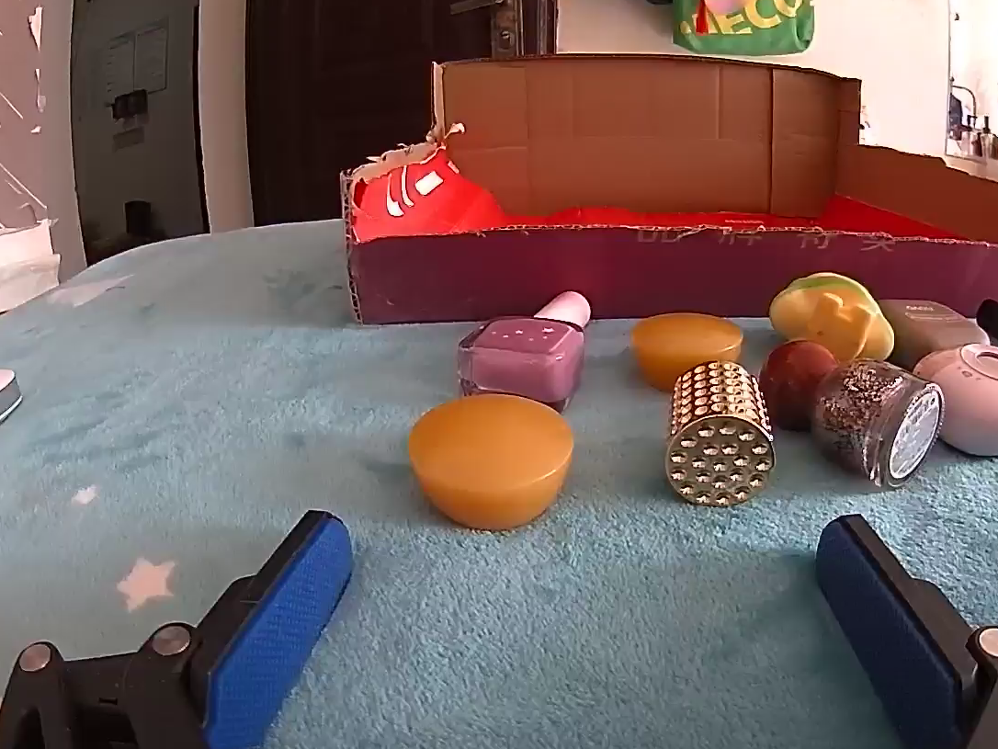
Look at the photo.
<question>checking depth order, the gold studded cylinder at (x=720, y=445) or the purple bottle at (x=531, y=357) nearer the camera?</question>
<answer>the gold studded cylinder</answer>
<question>Am I right that the gold studded cylinder at (x=720, y=445) is wider than 35 millimetres?</question>
<answer>no</answer>
<question>what's the real distance the purple bottle at (x=531, y=357) to the cardboard box at (x=639, y=184)
Use mm. A rough figure will do. Don't use digits.</question>
<answer>three hundred forty millimetres</answer>
<question>What depth does the camera see the cardboard box at (x=639, y=184) at in mm? A rough figure will do. Don't use digits.</question>
<answer>four hundred sixty-four millimetres</answer>
